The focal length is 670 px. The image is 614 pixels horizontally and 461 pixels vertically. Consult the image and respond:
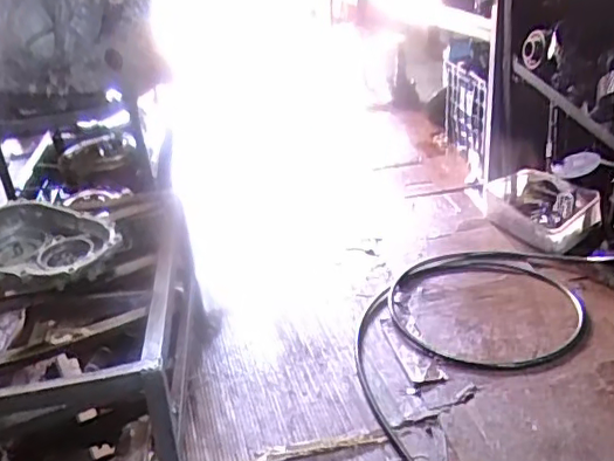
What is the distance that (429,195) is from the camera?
1.78 metres

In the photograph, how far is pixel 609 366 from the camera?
1.22m

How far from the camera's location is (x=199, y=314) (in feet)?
4.76

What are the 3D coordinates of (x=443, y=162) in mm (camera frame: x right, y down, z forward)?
(389, -194, 1894)

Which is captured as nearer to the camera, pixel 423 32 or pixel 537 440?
pixel 537 440

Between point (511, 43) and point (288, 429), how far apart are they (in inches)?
42.18

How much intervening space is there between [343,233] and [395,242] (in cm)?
13.3

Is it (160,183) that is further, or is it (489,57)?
(160,183)

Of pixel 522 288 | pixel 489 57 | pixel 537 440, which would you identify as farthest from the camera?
pixel 489 57

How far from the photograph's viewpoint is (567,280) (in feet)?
4.71

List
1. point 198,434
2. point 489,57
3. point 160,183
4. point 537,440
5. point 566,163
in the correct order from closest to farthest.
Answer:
1. point 537,440
2. point 198,434
3. point 566,163
4. point 489,57
5. point 160,183

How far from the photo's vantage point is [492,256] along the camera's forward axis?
1.52 meters

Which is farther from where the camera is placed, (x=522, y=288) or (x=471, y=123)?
(x=471, y=123)

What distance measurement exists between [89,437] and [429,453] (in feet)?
2.21

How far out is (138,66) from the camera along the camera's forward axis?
2.14m

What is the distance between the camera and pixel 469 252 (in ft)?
5.10

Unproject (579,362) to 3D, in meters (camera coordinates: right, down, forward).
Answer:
(0.504, 0.243, 1.228)

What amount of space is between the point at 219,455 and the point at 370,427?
264 mm

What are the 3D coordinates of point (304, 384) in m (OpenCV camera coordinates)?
(-0.004, 0.292, 1.267)

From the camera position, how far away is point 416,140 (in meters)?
2.00

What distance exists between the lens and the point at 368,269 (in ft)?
5.10

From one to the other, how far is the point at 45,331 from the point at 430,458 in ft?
2.98

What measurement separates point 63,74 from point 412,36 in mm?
1058
